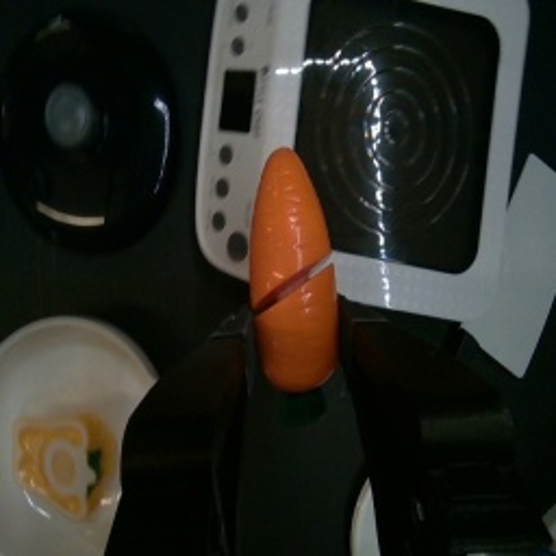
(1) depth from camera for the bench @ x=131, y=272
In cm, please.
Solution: Approx. 21.3 centimetres
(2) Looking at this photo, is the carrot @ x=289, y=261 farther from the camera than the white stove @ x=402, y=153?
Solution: No
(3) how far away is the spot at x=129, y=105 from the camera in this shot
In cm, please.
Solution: Approx. 19.9 centimetres
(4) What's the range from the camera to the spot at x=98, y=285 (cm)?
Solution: Approx. 21.2 centimetres
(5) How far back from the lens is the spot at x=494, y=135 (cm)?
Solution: Approx. 19.3 centimetres
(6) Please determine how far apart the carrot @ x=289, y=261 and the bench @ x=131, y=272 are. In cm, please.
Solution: Approx. 13.3 centimetres
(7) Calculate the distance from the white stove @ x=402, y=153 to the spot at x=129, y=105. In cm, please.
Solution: Approx. 16.1 centimetres
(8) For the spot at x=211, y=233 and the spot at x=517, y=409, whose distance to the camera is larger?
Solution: The spot at x=517, y=409
